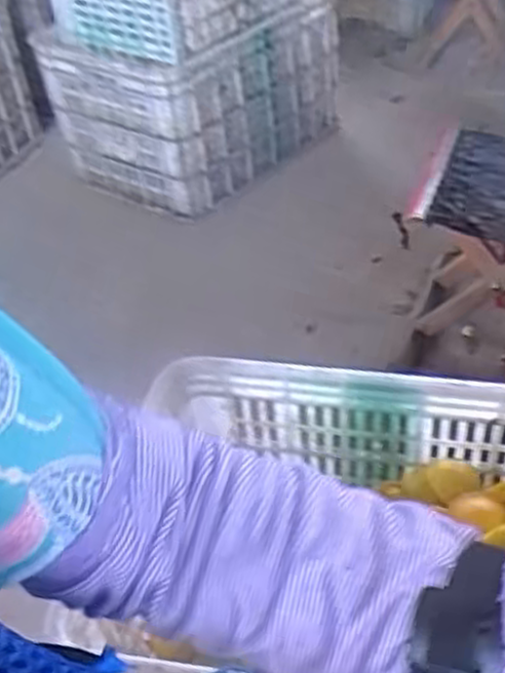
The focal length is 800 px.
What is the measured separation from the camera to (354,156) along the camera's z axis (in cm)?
181.7

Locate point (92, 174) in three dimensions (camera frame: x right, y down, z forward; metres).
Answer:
(-0.311, -0.305, 1.755)

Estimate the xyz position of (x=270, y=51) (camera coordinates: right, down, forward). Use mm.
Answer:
(43, -507, 1627)

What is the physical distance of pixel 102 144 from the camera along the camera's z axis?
65.43 inches

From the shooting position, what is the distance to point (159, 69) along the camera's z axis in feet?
4.867

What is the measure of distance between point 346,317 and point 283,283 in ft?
0.627

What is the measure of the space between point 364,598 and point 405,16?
2118mm

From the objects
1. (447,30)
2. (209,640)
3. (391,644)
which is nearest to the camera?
(391,644)

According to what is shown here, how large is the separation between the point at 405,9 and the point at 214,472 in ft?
6.790

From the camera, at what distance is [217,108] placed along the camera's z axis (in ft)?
5.141

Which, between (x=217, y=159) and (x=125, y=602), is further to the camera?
(x=217, y=159)

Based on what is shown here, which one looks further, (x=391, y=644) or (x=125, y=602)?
(x=125, y=602)

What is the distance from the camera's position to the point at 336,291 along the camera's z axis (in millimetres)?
1453

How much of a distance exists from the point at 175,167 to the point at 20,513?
136.7 cm

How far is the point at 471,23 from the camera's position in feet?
7.162

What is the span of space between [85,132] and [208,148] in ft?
0.837

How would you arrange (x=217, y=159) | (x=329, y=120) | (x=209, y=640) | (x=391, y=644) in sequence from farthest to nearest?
1. (x=329, y=120)
2. (x=217, y=159)
3. (x=209, y=640)
4. (x=391, y=644)

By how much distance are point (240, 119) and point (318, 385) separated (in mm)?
941

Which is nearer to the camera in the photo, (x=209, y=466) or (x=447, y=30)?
(x=209, y=466)

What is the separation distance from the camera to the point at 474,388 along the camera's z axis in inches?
30.30

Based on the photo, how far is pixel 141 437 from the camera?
1.058ft

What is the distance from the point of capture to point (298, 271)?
154.2 cm

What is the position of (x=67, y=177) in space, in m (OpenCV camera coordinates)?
(-0.379, -0.312, 1.842)
